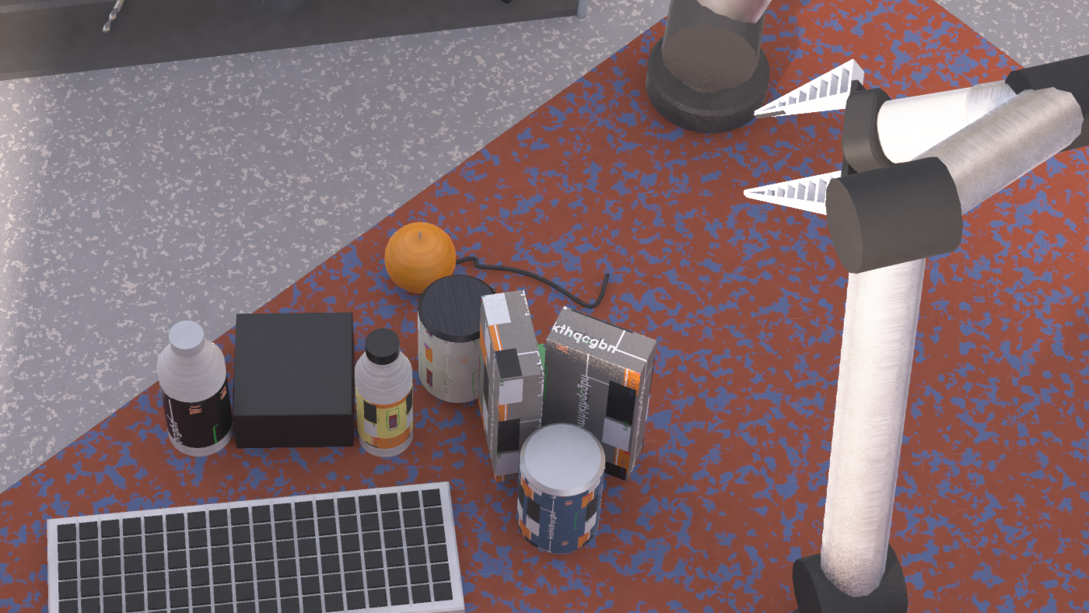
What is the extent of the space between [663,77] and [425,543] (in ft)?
1.878

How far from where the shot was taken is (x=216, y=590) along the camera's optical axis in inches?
82.16

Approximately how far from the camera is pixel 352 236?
3208 millimetres

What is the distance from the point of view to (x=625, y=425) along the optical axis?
210.9cm

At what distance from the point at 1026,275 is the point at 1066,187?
121 mm

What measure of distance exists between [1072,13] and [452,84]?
910 mm

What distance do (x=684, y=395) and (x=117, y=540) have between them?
537 millimetres

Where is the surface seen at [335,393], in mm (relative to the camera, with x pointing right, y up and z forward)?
(-188, -78, 2160)

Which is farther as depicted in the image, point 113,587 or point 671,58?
point 671,58

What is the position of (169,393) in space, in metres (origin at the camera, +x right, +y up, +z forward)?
(-0.329, -0.076, 2.105)

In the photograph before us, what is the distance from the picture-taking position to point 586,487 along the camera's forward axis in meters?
2.055

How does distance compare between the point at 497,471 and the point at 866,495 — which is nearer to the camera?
the point at 866,495

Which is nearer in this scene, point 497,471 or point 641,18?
point 497,471

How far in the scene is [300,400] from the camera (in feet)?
7.068

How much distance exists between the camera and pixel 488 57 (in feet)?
11.137

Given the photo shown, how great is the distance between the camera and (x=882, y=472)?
1.838 m

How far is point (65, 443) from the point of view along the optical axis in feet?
9.876

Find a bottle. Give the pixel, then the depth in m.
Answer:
(194,391), 2.095 m
